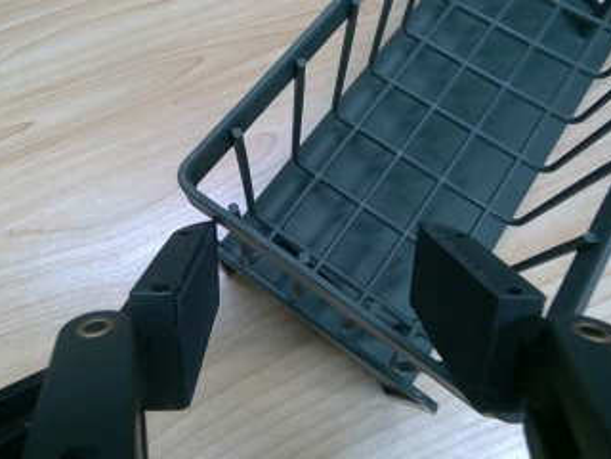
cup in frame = False.
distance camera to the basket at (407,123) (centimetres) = 20
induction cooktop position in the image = Can't see any induction cooktop.
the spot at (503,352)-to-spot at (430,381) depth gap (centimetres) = 11
